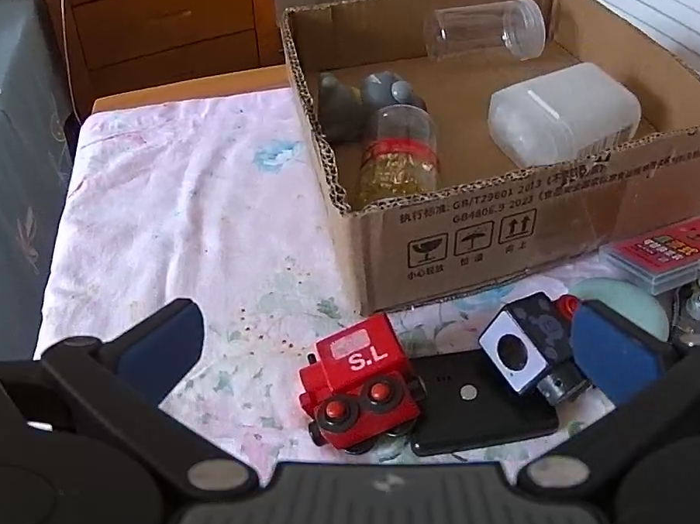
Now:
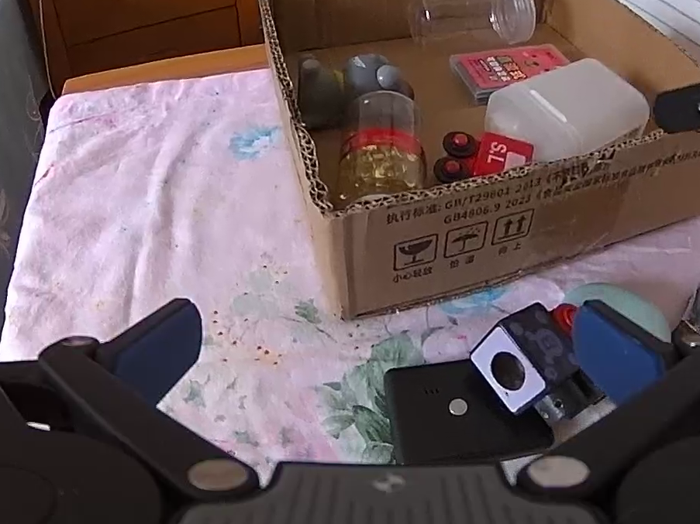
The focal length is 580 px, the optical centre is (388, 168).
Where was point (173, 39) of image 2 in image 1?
[194, 62]
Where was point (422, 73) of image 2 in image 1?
[438, 89]
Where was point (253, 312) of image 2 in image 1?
[277, 309]
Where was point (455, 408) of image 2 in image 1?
[465, 393]
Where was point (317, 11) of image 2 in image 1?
[335, 33]
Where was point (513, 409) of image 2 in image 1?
[517, 389]
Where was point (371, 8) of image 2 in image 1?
[386, 29]
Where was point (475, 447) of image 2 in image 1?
[484, 429]
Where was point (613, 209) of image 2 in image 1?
[613, 210]
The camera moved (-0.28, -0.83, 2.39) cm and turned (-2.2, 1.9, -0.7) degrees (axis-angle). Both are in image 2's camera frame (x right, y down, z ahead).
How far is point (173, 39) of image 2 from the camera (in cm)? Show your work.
In image 1: (194, 62)
Lens distortion: too large to triangulate
Estimated depth ≈ 113.8 cm
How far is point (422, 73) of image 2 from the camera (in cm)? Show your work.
In image 1: (438, 89)
Lens distortion: small
With the camera's turn undone = (438, 89) rotated by (2.2, -1.9, 0.7) degrees = (420, 67)
Shift in y = 67 - 73 = -6 px, too small to triangulate
Estimated depth ≈ 42.0 cm
